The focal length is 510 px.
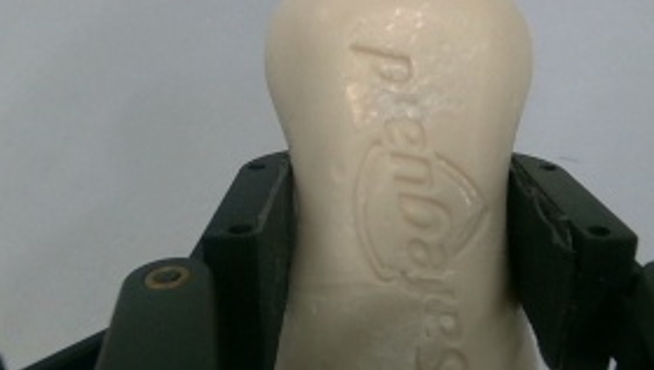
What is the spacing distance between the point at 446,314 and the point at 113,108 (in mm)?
120

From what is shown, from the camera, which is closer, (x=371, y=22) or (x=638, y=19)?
(x=371, y=22)

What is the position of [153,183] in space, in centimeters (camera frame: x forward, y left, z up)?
(15.1, 5.0, 0.0)

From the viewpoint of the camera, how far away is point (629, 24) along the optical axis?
16.2 cm

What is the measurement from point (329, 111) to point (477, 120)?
2.4 cm

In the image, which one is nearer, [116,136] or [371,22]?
[371,22]

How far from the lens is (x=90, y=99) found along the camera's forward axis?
0.155m

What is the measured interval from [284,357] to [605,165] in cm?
12.3

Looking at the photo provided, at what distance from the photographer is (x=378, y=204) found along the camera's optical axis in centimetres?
8.0

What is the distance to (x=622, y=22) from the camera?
162 mm

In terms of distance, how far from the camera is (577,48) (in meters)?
0.160

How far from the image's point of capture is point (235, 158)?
6.00 inches

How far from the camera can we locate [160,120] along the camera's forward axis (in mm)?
154

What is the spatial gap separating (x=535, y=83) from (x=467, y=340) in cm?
10.9

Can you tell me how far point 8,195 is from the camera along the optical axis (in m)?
0.150

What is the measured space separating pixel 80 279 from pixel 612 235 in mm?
135

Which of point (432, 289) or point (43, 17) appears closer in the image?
point (432, 289)

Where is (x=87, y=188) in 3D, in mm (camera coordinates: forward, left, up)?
(150, 68, -1)

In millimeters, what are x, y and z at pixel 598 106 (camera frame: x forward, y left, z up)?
(157, -87, 25)

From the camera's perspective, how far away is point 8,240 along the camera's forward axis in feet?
0.484
